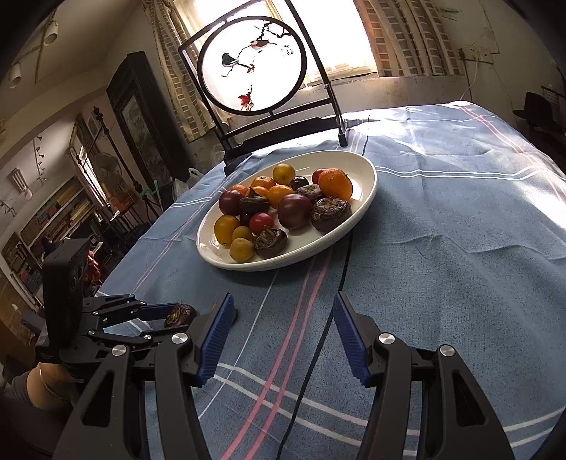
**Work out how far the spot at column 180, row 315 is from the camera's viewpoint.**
199 millimeters

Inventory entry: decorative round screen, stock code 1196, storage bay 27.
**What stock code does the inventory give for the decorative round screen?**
The stock code for the decorative round screen is 1196.

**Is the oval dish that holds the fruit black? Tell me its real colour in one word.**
White

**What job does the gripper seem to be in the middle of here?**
Sorting or moving fruit

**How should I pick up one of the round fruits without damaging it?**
Gently, with a light grip

